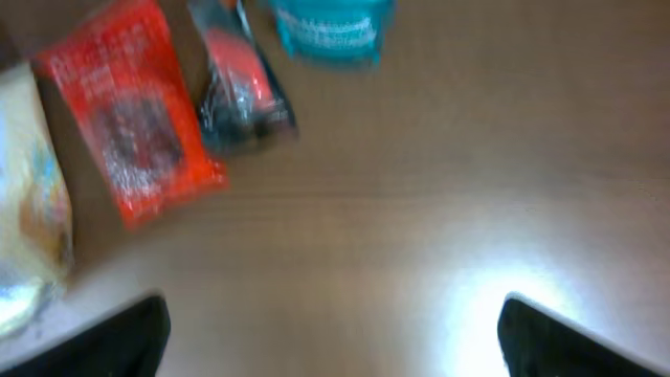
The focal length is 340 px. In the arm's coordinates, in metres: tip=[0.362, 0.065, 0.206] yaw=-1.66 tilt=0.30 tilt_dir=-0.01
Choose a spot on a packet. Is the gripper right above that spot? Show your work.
Packet: at (112, 66)
Going straight down, the gripper lands at: (339, 195)
Error right in the picture ≈ -0.176 m
Error up in the picture ≈ 0.106 m
Picture right, in the arm's axes = (cos(yaw), sin(yaw)) = (cos(-1.66), sin(-1.66)) = (-0.089, -0.996)
Picture up, in the arm's axes = (-sin(yaw), cos(yaw)) = (0.996, -0.089)
Move = error right × picture right + error up × picture up = -0.176 × (-0.089, -0.996) + 0.106 × (0.996, -0.089) = (0.121, 0.166) m
Goal = tip + move = (0.362, 0.065) + (0.121, 0.166) = (0.483, 0.231) m
Length of the move = √(0.121² + 0.166²) = 0.205 m
Lined up (within 0.02 m)? 0.205 ≥ 0.02, so no
